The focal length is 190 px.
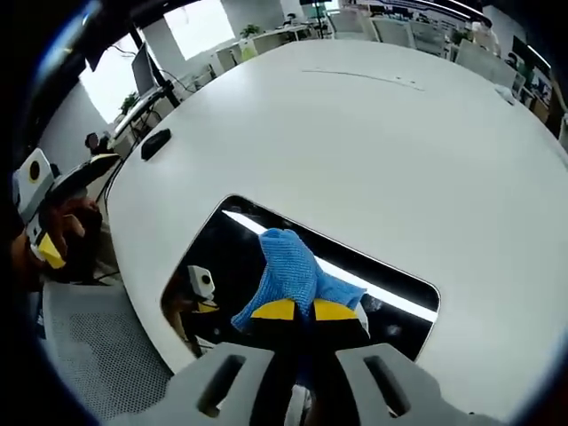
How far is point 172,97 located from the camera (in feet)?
2.10

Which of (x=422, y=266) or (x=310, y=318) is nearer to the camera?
(x=310, y=318)

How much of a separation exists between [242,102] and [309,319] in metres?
0.41

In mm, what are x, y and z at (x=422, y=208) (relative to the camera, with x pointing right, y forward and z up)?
(124, 148, 7)

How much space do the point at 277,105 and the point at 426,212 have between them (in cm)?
29.0

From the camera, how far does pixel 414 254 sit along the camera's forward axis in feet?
0.42

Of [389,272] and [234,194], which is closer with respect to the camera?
[389,272]

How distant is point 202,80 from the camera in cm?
301.4

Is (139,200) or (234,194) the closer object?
(234,194)

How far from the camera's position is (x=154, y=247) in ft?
0.65

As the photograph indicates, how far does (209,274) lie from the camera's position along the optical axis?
15.8 centimetres

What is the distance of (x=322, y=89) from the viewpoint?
0.30 m

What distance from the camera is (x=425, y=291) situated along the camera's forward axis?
0.11m

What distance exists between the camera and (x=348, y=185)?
17.7 cm

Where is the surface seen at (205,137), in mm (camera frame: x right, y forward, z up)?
(-162, 300, 146)

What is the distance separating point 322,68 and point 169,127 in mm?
475

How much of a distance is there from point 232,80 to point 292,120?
0.46m
